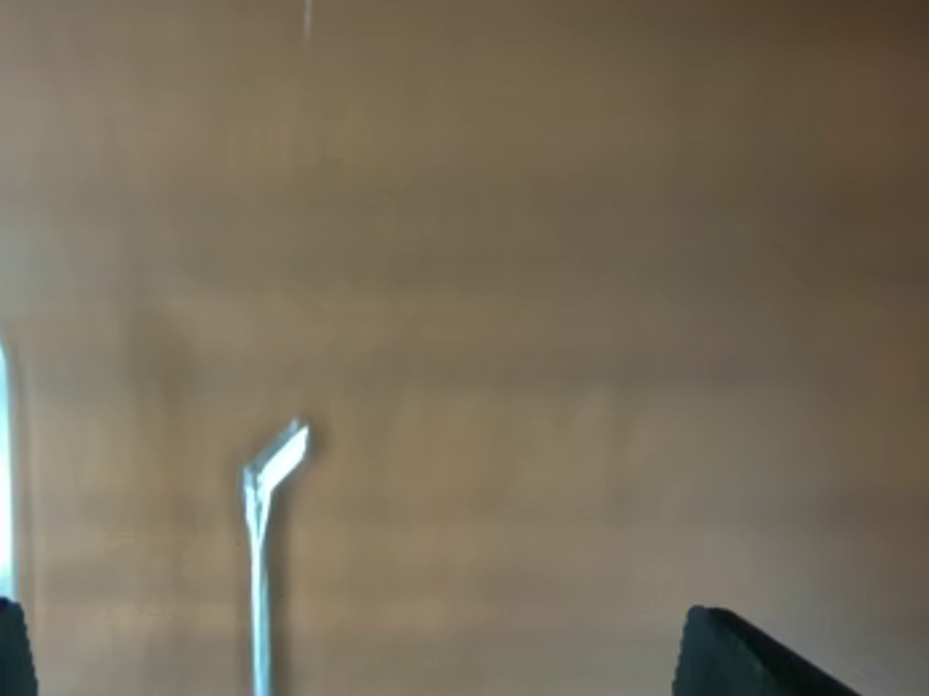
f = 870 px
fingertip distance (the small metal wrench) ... 11 inches
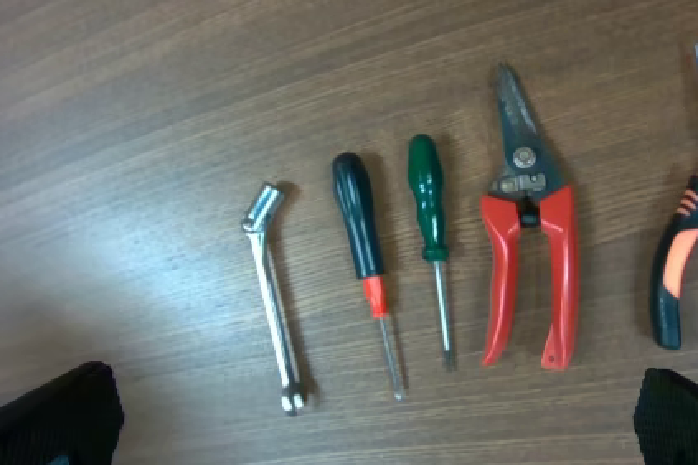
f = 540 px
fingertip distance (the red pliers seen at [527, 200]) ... 9 inches
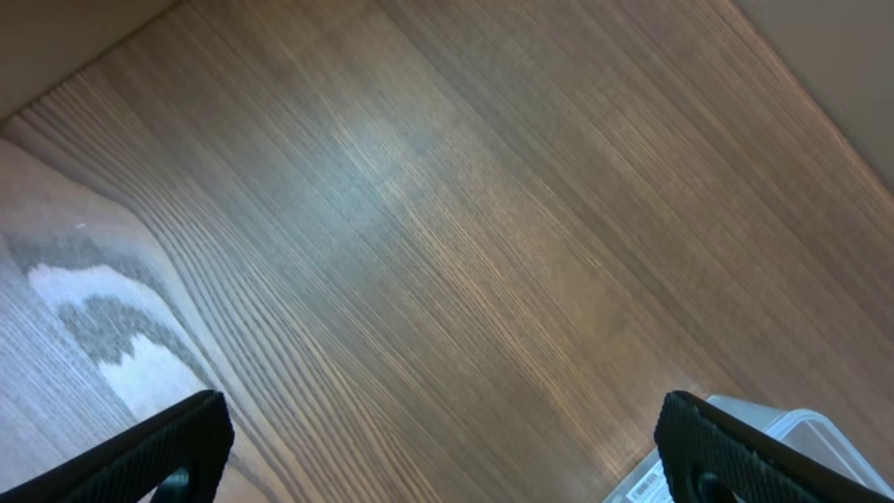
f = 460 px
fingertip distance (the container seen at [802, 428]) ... 14 inches
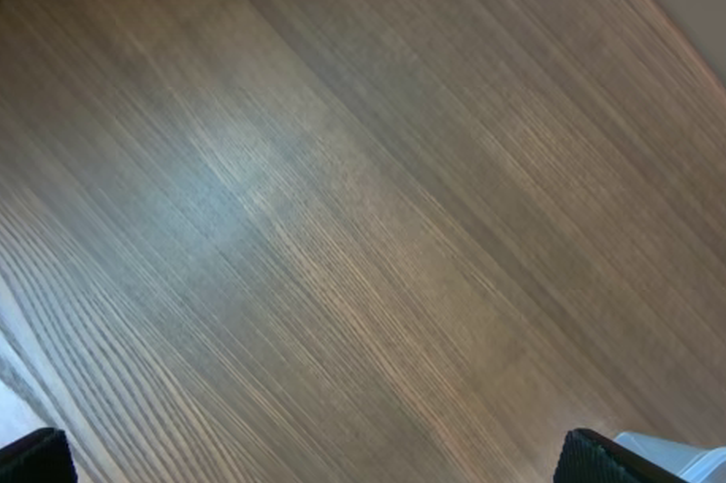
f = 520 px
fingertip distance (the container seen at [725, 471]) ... 14 inches
